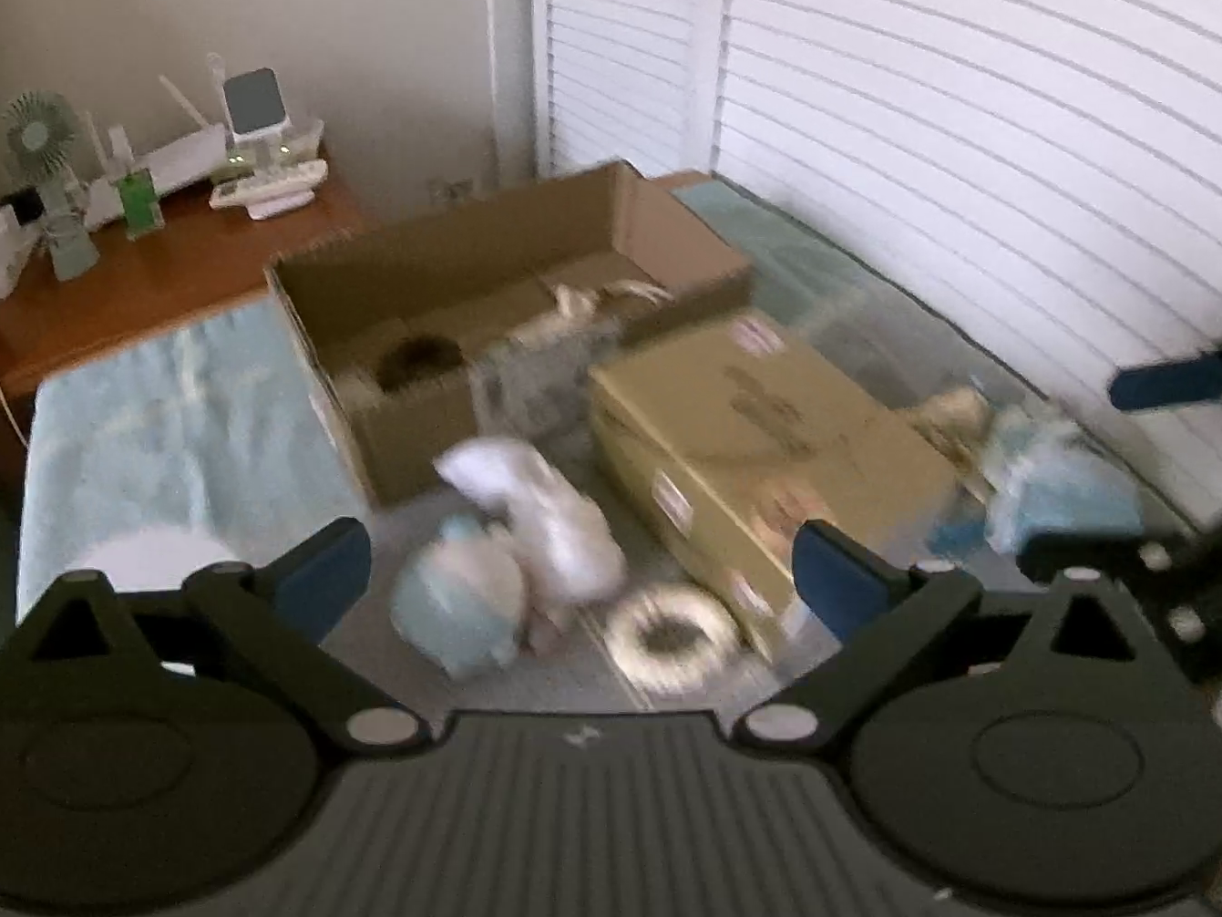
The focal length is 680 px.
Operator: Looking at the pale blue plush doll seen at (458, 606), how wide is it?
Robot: 5 centimeters
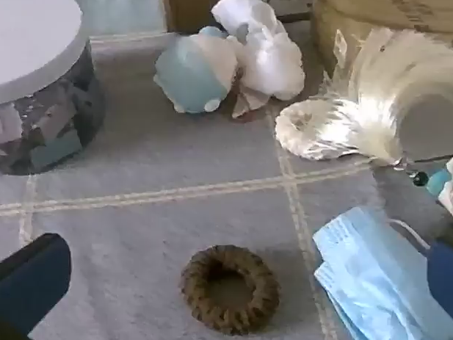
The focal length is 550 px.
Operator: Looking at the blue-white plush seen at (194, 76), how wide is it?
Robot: 5 centimeters
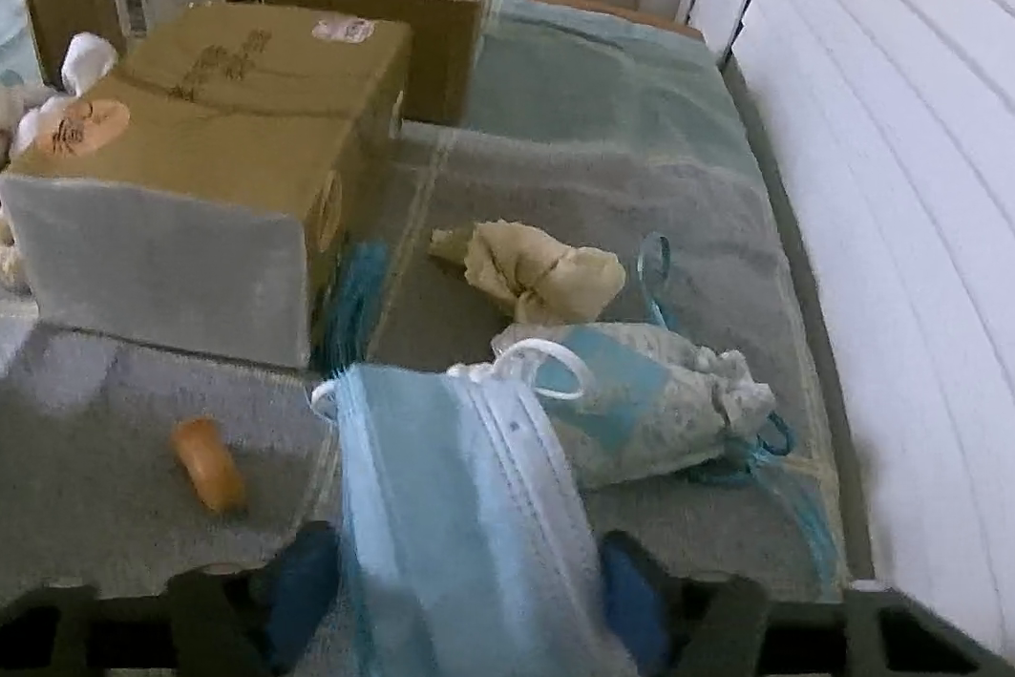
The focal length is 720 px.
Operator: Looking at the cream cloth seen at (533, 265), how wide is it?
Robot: 3 centimeters
